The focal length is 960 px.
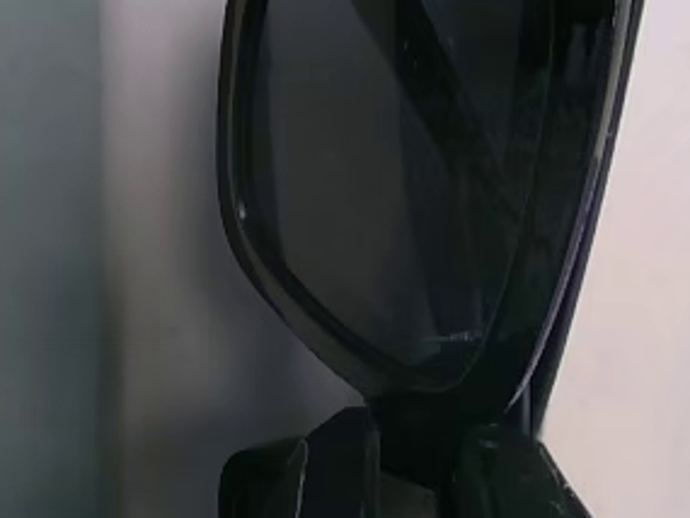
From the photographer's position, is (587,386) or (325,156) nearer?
(325,156)

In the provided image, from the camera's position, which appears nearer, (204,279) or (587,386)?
(204,279)

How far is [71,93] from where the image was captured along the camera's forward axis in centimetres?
13.2

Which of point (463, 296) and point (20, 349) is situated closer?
point (463, 296)

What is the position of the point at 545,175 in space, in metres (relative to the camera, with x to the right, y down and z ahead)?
(0.021, -0.009, 0.104)

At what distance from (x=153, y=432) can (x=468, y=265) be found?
86 millimetres

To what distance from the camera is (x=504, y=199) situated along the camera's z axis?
0.355 ft

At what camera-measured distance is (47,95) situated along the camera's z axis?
131mm

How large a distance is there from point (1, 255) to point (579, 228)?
0.08 meters

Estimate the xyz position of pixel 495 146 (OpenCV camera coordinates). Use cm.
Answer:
(1.6, -1.2, 10.8)

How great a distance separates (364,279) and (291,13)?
34 millimetres

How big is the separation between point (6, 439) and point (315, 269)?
5.6cm

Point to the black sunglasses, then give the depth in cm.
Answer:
(398, 124), 11.6 cm

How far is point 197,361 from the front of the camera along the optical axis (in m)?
0.18

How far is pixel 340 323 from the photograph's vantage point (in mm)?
125

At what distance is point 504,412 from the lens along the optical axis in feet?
0.38

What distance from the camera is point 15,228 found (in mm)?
134

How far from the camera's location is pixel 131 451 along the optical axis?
175mm
